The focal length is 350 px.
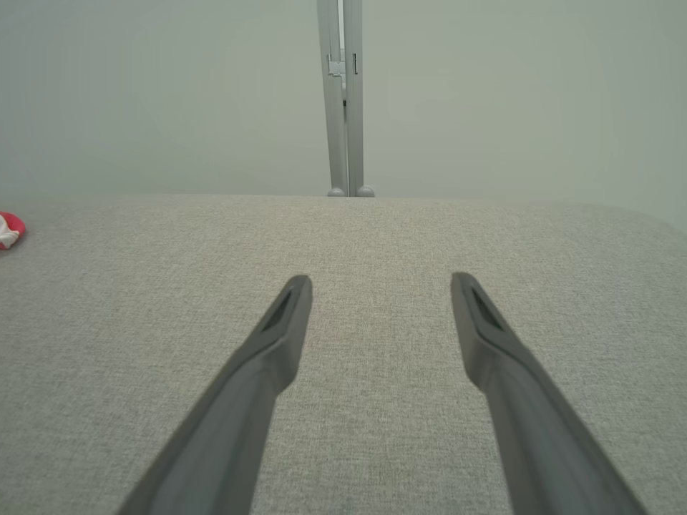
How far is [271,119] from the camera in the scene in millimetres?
649

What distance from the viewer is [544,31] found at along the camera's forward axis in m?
0.499

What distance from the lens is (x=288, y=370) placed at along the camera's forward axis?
89 mm

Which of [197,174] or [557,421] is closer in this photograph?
[557,421]

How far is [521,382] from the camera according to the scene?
0.071 meters

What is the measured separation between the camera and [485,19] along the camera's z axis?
504 millimetres

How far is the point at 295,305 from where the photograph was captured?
0.321ft

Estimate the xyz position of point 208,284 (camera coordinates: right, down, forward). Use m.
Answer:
(-0.108, 0.022, 0.293)

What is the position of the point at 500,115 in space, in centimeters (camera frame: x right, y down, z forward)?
(26.4, -23.9, 57.8)

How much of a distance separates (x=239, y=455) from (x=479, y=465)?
0.153m

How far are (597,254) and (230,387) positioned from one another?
0.358 m

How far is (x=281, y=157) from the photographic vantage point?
0.687m

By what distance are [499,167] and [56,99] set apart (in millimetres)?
843

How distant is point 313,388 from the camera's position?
21.1 centimetres

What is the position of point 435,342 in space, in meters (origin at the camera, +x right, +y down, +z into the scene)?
(0.061, 0.057, 0.233)

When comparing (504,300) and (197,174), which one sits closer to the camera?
(504,300)

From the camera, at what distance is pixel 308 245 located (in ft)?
1.102

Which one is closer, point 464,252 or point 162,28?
point 464,252

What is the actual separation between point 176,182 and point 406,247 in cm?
60.4

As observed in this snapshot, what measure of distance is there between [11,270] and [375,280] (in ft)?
1.064

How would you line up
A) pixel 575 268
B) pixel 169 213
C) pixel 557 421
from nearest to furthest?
pixel 557 421 → pixel 575 268 → pixel 169 213

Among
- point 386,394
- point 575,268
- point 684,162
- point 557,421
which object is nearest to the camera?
point 557,421

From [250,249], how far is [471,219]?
0.231 metres
